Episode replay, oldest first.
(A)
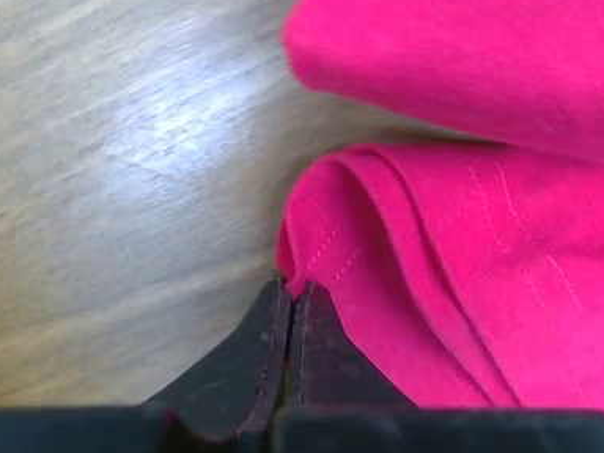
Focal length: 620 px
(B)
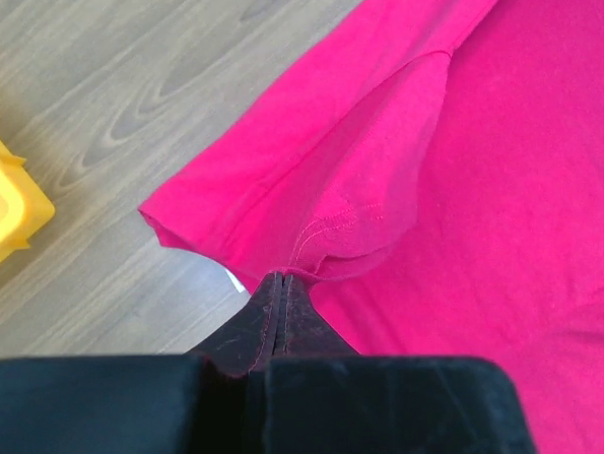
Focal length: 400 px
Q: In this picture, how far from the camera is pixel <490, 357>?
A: 33.5cm
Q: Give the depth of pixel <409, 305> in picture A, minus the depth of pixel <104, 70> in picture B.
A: -20.3cm
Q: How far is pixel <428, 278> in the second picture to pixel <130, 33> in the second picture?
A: 33.3cm
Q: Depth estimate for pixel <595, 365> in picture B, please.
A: 33.0cm
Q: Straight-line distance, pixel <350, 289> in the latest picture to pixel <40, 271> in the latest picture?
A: 27.5cm
